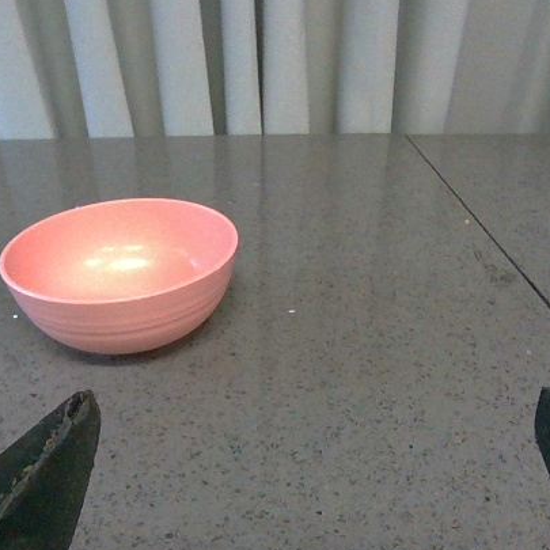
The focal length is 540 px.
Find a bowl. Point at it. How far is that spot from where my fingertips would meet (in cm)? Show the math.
Where the fingertips would meet: at (299, 402), depth ≈ 10.0 cm
Bowl: at (120, 275), depth ≈ 37.8 cm
Forward = object depth - fingertip depth = 37.8 - 10.0 = 27.8 cm
Right of the fingertips ≈ -10.4 cm
Down from the fingertips ≈ -2.7 cm
Total distance = √(forward² + right² + down²) = √(27.8² + (-10.4)² + (-2.7)²) = 29.8 cm
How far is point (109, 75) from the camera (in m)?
0.684
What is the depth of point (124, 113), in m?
0.711
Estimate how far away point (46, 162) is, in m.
0.631
